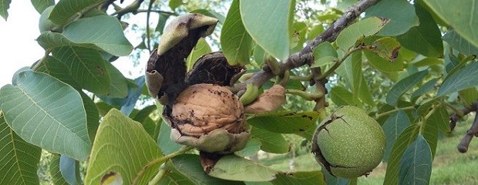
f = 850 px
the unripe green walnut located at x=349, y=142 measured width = 4.4 cm
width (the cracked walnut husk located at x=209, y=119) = 4.8 cm
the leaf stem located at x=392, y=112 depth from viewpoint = 71.8 cm
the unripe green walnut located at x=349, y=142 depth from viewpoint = 52.5 cm
